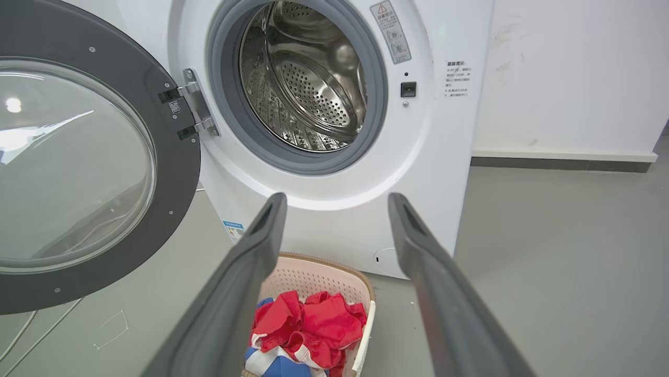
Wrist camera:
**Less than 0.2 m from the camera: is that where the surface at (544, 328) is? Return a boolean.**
False

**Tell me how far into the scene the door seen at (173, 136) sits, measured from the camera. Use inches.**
19.3 in.

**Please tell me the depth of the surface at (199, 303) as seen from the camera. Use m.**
0.065 m.

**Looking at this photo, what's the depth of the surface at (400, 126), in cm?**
42.9 cm.

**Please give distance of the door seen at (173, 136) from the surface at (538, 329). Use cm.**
84.8 cm.

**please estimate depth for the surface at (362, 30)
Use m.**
0.363 m.

